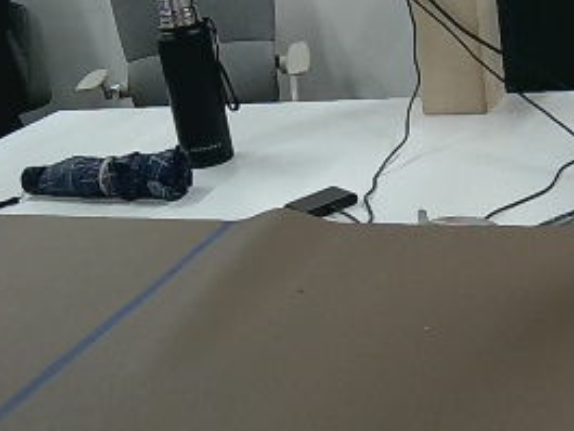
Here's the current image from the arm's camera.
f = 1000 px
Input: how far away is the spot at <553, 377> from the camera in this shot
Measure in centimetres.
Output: 54.7 centimetres
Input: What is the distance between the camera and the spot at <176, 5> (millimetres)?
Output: 1284 millimetres
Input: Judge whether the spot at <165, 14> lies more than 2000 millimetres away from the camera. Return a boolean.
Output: False
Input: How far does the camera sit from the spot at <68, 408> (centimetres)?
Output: 61.3 centimetres
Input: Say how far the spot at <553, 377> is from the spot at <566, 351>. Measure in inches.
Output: 1.1 inches
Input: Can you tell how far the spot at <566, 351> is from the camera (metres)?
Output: 0.568 metres
